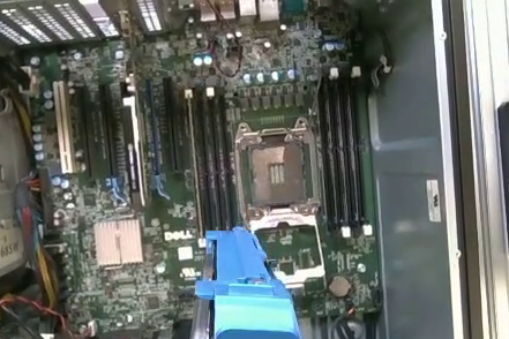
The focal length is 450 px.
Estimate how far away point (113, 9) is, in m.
0.359
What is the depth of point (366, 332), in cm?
46.1
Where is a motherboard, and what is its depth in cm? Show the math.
Position in the image: (222, 123)
Endpoints: (41, 179), (368, 149)
Size in the image = √((368 − 41)² + (179 − 149)²) = 328 px
Actual size ≈ 31.6 cm
Distance from the camera = focal length × actual size / size in the image = 450 × 31.6 / 328 = 43.4 cm
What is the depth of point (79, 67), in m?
0.434
